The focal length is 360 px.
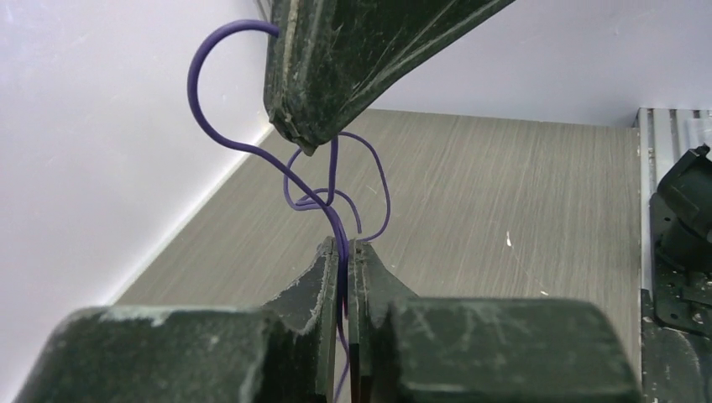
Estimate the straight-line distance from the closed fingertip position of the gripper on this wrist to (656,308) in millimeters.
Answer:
428

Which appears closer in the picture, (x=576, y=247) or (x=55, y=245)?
(x=576, y=247)

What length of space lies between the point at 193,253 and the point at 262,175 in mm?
205

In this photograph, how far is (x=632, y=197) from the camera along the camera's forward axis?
50.8 centimetres

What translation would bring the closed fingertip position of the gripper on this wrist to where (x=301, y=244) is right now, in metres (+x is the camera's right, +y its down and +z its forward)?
(-0.084, 0.050, 0.437)

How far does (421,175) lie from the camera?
2.090ft

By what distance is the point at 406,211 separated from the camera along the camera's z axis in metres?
0.587

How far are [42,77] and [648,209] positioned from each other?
0.846 metres

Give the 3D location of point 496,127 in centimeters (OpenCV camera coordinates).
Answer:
(26.5, -14.1, 68.1)

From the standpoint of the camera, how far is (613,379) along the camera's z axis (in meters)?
0.030

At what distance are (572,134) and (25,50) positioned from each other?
0.823 metres

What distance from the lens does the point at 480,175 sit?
23.83 inches

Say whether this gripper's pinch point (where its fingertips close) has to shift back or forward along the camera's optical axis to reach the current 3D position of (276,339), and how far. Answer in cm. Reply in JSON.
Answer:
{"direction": "back", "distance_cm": 10.7}

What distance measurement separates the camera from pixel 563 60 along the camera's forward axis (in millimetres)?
621

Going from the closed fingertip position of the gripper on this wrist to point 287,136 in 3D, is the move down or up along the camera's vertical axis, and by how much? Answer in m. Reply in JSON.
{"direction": "up", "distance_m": 0.033}

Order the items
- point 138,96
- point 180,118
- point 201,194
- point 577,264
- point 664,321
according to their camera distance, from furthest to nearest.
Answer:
point 201,194
point 180,118
point 138,96
point 577,264
point 664,321

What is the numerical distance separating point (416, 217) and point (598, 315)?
1.786ft

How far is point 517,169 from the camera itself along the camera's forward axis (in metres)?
0.594

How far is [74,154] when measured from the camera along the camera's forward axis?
0.537 m

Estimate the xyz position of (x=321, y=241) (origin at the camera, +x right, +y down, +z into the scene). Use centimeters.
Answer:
(-5.4, 6.3, 58.2)

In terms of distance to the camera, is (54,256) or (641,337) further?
(54,256)

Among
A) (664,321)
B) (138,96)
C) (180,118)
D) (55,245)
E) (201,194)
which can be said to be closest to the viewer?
(664,321)

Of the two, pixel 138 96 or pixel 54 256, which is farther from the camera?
pixel 138 96

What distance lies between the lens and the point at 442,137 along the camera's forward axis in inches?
27.37

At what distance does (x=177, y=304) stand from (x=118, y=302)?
5.08 inches

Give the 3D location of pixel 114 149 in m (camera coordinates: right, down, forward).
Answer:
(-0.393, -0.087, 0.586)

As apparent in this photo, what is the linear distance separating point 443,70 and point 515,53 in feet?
0.449
